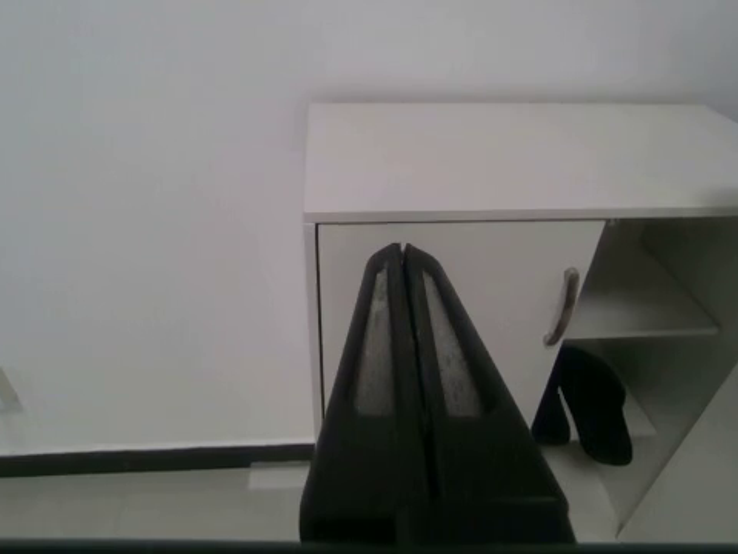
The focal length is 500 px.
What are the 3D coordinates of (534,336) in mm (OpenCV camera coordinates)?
(144, 52, 446)

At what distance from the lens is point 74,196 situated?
592 millimetres

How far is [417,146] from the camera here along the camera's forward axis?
17.36 inches

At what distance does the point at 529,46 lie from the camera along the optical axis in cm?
54.2

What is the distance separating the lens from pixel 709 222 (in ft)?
1.883

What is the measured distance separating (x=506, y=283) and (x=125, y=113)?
434 mm

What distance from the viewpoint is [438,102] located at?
57.1cm

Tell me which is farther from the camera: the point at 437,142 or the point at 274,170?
the point at 274,170

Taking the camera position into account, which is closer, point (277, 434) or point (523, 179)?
point (523, 179)

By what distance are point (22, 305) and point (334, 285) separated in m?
0.542

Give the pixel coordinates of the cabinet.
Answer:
(517, 154)

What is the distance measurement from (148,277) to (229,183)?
0.185 meters

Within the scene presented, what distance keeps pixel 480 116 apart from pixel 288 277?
32.9cm

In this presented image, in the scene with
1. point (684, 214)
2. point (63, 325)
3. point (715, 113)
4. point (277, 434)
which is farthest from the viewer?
point (277, 434)

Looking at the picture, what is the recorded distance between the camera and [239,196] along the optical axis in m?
0.612

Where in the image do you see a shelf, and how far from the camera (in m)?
(648, 308), 0.580 m

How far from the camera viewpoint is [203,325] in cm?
73.3

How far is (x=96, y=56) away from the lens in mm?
504

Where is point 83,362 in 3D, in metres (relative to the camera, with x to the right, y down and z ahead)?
(-0.433, 0.129, 0.757)
